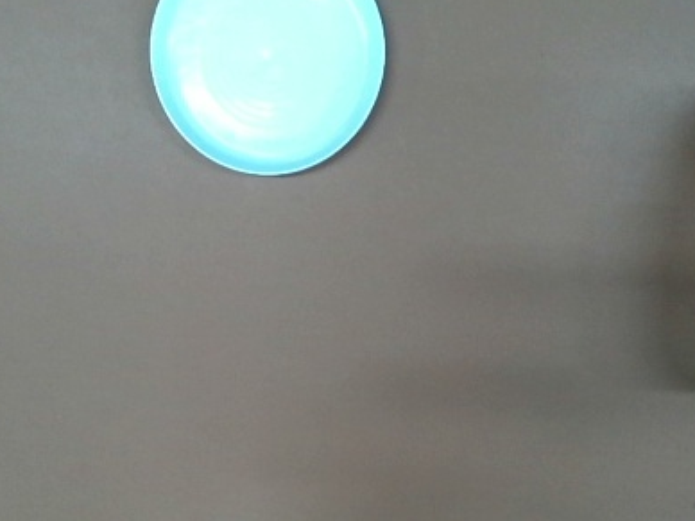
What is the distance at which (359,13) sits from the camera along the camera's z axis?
0.56m

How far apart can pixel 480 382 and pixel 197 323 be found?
0.25 meters

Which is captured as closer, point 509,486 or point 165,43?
point 165,43

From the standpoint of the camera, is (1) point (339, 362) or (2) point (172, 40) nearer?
(2) point (172, 40)

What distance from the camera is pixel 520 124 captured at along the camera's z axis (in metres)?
0.58

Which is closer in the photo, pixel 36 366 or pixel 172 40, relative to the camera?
pixel 172 40

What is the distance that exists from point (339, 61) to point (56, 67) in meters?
0.23

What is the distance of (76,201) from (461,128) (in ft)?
1.08

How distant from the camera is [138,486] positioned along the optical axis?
621 mm

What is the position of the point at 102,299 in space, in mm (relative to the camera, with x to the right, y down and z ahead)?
(-214, 35, 600)

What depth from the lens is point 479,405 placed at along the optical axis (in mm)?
612

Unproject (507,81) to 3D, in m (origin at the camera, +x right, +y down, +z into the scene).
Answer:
(0.129, -0.143, 0.580)

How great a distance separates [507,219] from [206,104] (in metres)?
0.27

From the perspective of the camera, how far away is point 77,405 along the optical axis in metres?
0.61

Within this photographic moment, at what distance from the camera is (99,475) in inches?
24.41

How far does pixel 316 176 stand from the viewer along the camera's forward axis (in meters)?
0.59

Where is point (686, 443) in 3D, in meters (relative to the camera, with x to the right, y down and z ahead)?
(0.305, 0.164, 0.616)

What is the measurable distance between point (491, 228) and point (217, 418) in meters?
0.29

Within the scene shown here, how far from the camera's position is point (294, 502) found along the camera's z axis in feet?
2.04

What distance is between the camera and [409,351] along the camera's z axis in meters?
0.61

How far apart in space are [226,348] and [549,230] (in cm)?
29.4
